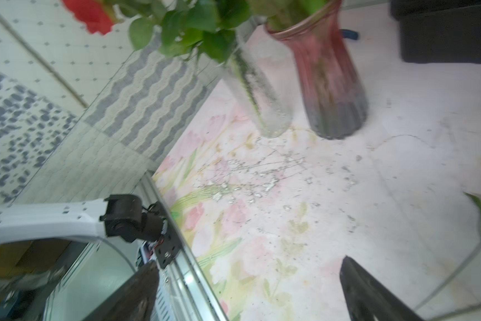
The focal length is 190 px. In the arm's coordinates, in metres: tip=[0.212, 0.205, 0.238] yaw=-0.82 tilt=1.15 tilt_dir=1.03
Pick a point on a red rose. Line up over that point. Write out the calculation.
Red rose: at (90, 13)
Where the gripper would land: (335, 290)
Gap right in the image ≈ -0.177 m
Gap up in the image ≈ 0.281 m
Image right, in the arm's axes = (cos(yaw), sin(yaw)) = (cos(-0.82), sin(-0.82)) = (0.682, -0.731)
Image up, in the arm's axes = (-sin(yaw), cos(yaw)) = (0.731, 0.682)
Move = gap right × image right + gap up × image up = -0.177 × (0.682, -0.731) + 0.281 × (0.731, 0.682) = (0.085, 0.321) m
New position = tip + move = (0.212, 0.205) + (0.085, 0.321) = (0.297, 0.526) m
Distance to move = √(0.085² + 0.321²) = 0.332 m
Already lined up (within 0.02 m)? 0.332 ≥ 0.02, so no
